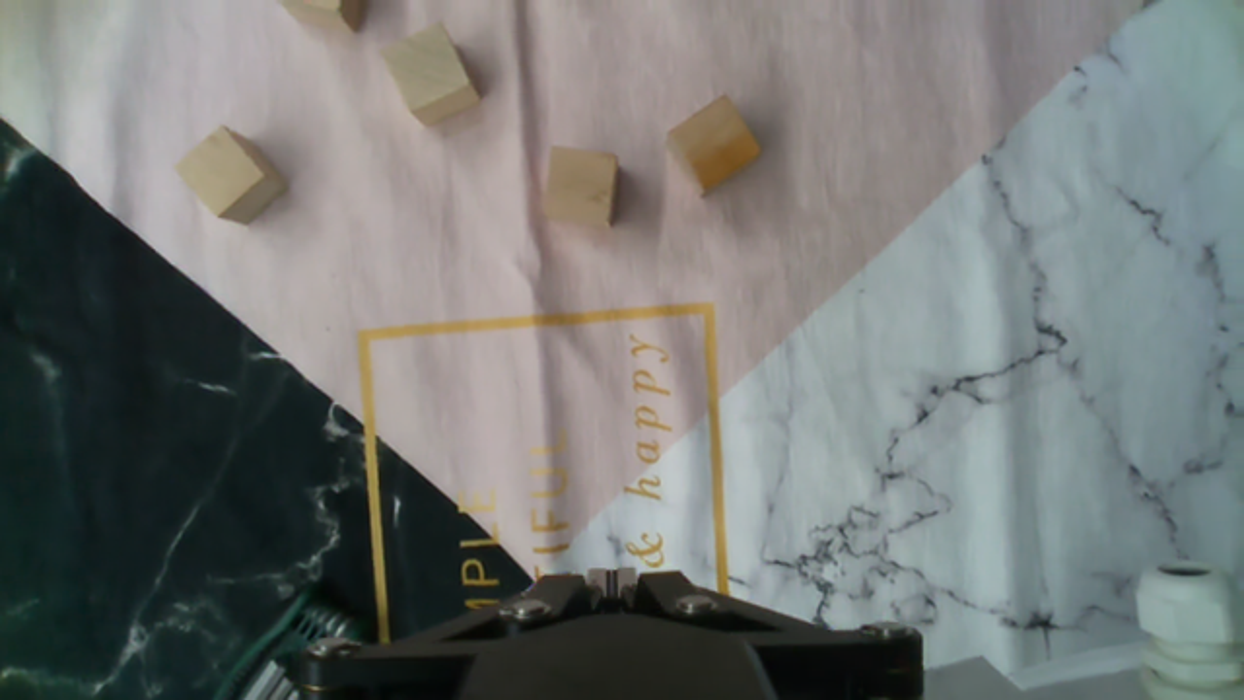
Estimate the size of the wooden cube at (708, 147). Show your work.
Real size ~ 3.3 cm
Opposite edges: (682, 165), (745, 123)
Apparent size = sqrt((745 - 682)**2 + (165 - 123)**2) = 76 px
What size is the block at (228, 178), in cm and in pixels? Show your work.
Real size ~ 3.3 cm
Opposite edges: (202, 202), (259, 152)
Apparent size = sqrt((259 - 202)**2 + (202 - 152)**2) = 76 px
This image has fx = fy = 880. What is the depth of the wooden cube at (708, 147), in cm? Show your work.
Distance = focal length * real size / apparent size = 880 * 3.3 / 76 = 38.2 cm
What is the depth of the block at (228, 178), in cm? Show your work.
Distance = focal length * real size / apparent size = 880 * 3.3 / 76 = 38.2 cm
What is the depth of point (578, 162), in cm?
39.7
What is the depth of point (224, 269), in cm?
42.1
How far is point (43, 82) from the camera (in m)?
0.42
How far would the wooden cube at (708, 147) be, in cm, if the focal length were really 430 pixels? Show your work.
Distance = focal length * real size / apparent size = 430 * 3.3 / 76 = 18.7 cm
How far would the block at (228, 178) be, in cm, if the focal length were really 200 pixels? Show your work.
Distance = focal length * real size / apparent size = 200 * 3.3 / 76 = 8.7 cm
